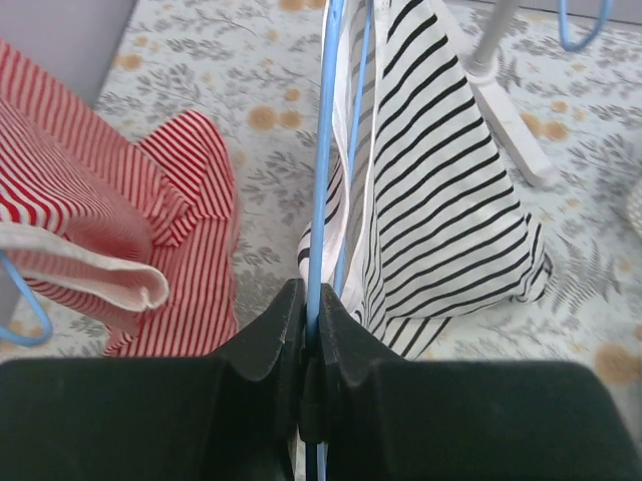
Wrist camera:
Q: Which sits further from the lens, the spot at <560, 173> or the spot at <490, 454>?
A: The farther one is the spot at <560, 173>.
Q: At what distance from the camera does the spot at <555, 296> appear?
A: Close to 47.4 cm.
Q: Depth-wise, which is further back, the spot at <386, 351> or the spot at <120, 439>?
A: The spot at <386, 351>, I'd say.
